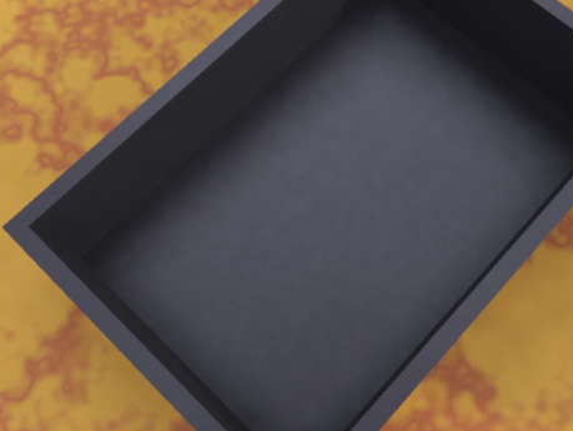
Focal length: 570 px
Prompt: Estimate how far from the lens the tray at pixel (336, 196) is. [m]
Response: 0.239 m.

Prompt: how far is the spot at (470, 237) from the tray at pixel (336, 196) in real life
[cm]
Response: 5.7 cm.

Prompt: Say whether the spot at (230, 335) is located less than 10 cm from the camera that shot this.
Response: No.

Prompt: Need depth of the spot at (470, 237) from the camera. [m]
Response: 0.228 m.

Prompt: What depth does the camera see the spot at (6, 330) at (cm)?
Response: 23.4 cm.

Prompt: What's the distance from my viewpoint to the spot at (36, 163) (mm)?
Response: 257 mm.

